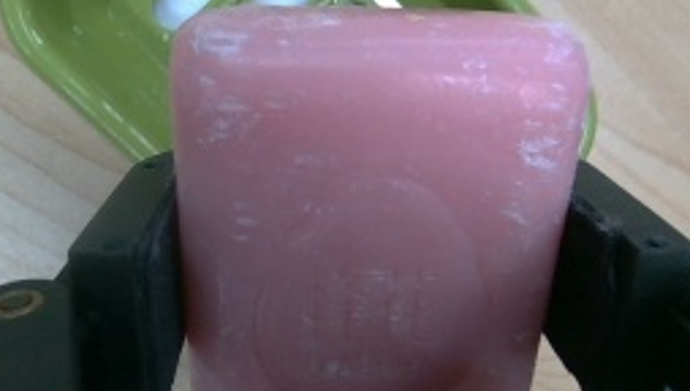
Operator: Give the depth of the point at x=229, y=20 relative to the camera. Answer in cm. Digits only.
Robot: 7.0
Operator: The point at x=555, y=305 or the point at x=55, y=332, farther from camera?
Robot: point at x=555, y=305
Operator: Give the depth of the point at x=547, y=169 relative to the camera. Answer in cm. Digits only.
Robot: 7.5
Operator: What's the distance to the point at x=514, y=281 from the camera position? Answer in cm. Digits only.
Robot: 8.0
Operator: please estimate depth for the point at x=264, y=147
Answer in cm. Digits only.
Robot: 7.1
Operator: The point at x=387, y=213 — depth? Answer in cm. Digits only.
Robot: 7.4
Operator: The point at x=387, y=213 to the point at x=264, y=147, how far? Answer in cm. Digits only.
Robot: 1.7
